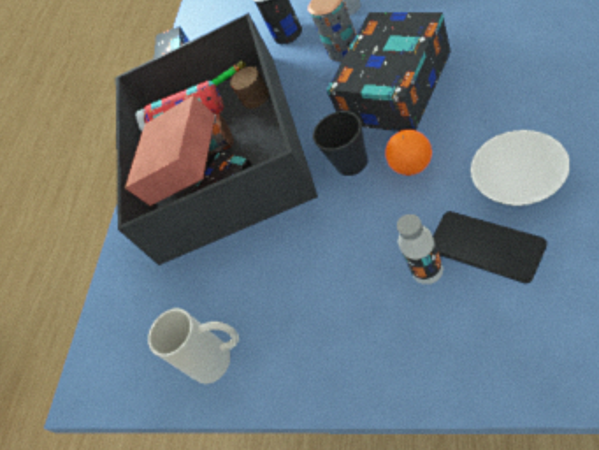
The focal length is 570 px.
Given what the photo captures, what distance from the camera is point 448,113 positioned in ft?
3.061

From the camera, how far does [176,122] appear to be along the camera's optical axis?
936mm

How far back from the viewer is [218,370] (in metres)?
0.817

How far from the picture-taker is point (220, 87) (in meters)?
1.188

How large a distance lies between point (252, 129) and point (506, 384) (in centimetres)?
63.7

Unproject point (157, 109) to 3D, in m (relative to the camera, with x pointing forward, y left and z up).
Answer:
(1.029, 0.260, 0.211)

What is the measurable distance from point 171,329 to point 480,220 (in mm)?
458

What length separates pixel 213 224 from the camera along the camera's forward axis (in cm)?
93.3

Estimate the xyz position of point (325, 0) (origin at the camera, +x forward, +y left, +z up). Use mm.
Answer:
(1015, -47, 407)

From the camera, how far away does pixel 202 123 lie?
948 mm

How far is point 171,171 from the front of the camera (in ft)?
2.904

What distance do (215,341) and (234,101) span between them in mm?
536

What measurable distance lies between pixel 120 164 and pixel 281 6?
1.476ft

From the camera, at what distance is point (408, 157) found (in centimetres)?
84.6

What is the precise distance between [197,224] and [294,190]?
0.165 meters

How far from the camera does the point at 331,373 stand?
77.2 cm

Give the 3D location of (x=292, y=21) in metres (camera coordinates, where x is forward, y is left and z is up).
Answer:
(1.151, 0.015, 0.418)
